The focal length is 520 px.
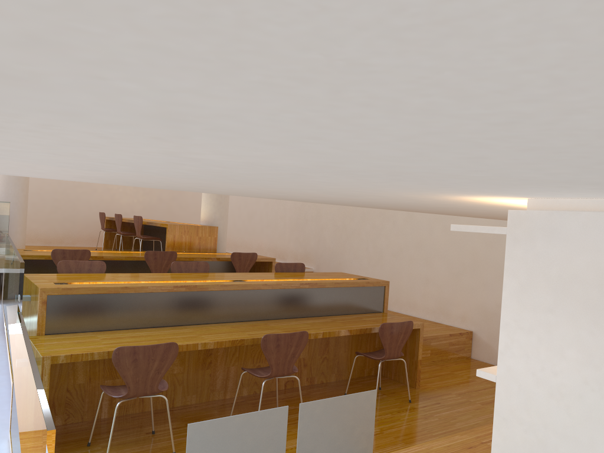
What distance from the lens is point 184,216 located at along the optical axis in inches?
440

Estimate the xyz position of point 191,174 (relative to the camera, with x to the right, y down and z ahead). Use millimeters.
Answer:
(-229, -109, 1091)

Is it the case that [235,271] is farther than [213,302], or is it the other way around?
[235,271]

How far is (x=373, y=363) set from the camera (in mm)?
5121

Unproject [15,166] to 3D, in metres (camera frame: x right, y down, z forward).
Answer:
(-0.66, -0.14, 1.20)

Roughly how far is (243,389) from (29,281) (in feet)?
5.99

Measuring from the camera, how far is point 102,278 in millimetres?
4078

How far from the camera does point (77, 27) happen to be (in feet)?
0.78

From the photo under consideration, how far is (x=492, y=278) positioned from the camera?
5.90 meters

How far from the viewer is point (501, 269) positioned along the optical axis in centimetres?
581

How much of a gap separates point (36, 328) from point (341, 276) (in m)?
2.89

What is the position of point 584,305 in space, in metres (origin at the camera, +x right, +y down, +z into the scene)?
(0.55, 0.15, 1.01)

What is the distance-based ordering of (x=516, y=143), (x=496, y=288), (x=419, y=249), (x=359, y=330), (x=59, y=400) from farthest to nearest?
(x=419, y=249) > (x=496, y=288) > (x=359, y=330) > (x=59, y=400) > (x=516, y=143)

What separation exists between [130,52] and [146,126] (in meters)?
0.25

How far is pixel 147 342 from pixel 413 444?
6.28 ft

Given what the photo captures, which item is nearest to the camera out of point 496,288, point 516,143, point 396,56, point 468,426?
point 396,56

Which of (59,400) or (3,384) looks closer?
(59,400)

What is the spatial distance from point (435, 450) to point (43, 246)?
876 centimetres

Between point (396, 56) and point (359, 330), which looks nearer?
point (396, 56)

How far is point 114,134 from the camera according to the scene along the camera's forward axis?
57cm

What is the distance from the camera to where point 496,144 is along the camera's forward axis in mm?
476

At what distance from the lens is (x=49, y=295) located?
3451 mm

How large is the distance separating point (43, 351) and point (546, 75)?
10.9 feet
